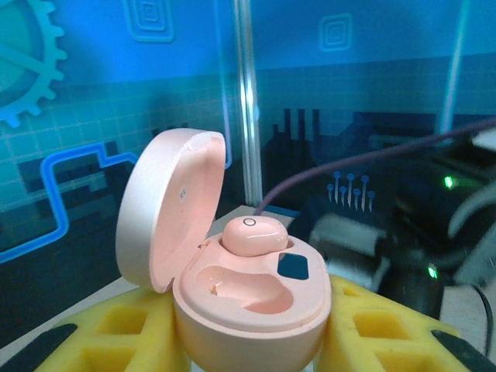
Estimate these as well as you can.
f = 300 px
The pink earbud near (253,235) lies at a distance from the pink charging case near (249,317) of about 3.1 cm.
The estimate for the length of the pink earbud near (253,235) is 2.0 cm.
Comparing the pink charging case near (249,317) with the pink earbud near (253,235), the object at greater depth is the pink earbud.
